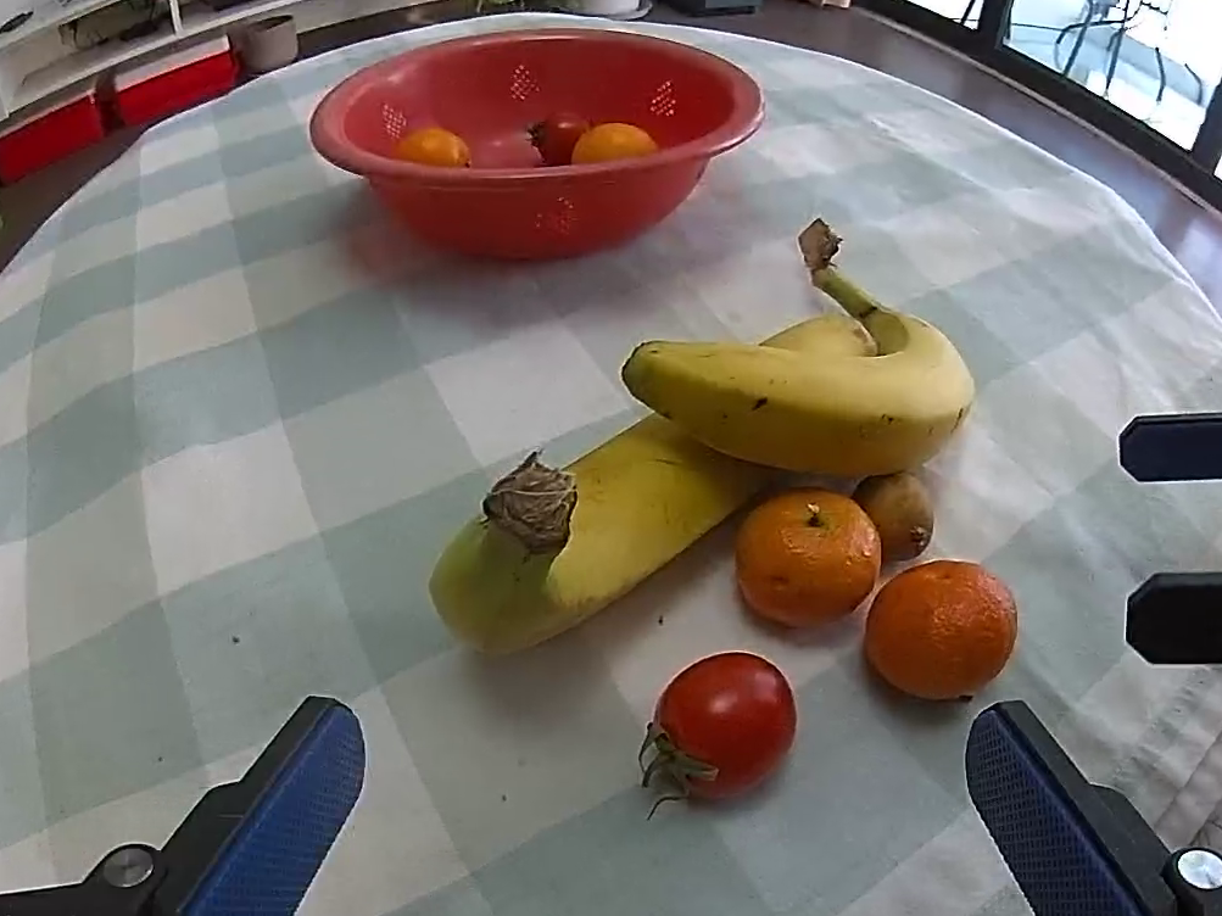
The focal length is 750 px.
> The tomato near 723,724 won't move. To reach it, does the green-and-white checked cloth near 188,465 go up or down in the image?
down
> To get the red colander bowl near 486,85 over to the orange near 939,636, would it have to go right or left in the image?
right
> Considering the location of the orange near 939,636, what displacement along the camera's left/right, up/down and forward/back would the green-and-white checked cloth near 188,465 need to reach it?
0.221 meters right, 0.043 meters down and 0.047 meters back
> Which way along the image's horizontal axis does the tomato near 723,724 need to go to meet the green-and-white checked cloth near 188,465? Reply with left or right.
left
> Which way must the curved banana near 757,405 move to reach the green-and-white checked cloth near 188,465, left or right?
left
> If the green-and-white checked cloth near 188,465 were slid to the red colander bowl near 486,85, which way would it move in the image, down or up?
up
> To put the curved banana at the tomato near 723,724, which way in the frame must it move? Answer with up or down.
down
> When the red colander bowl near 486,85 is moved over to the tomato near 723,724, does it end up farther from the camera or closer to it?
closer
